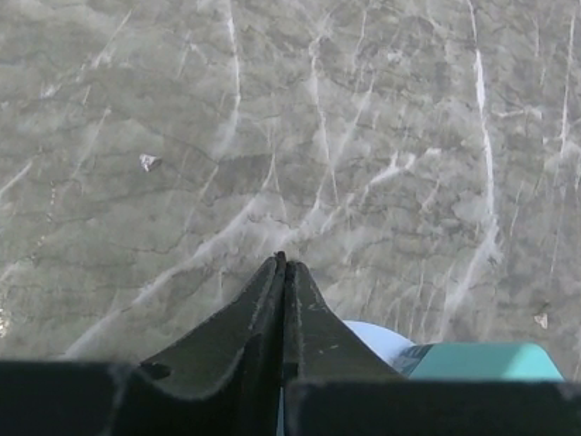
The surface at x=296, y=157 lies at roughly 7.8 inches from the camera.
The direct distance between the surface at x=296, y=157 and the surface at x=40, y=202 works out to 3.4 inches.
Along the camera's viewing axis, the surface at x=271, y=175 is 7.5 inches out.
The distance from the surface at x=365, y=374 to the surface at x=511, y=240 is 7.3 inches.
